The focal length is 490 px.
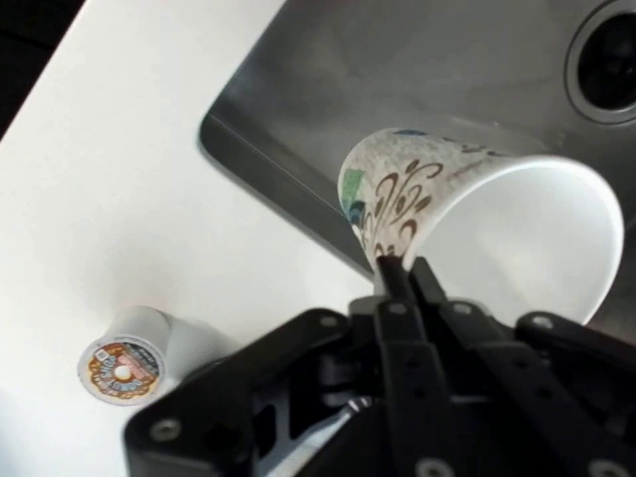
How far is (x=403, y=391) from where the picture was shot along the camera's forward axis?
0.089 metres

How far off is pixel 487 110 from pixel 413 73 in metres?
0.083

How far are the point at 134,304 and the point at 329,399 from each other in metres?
0.230

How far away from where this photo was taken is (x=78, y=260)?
30.3cm

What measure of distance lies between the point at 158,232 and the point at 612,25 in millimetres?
451

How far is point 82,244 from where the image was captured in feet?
0.984

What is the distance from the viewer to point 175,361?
335 mm

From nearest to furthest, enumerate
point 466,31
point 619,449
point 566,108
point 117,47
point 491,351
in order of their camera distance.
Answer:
point 619,449 → point 491,351 → point 117,47 → point 466,31 → point 566,108

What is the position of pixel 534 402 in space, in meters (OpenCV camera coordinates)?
(0.039, 0.029, 0.087)

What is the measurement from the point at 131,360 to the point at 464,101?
36.8 cm

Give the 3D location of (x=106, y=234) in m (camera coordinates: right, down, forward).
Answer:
(-0.131, -0.002, 0.299)

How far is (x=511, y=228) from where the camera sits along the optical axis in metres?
0.225

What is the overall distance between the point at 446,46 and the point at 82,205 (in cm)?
33.8

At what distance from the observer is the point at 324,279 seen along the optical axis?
323mm

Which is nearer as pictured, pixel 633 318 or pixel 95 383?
pixel 95 383

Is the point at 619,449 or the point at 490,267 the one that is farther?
the point at 490,267

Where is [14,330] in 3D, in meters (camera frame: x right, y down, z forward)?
(-0.199, 0.060, 0.316)

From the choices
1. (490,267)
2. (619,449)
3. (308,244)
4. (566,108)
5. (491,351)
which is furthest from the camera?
(566,108)

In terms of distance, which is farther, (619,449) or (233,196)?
(233,196)

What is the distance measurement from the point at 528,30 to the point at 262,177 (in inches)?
11.28

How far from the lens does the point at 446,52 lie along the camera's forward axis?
44.6 cm

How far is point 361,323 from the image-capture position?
130 millimetres

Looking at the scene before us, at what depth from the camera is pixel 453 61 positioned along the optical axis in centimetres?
45.0
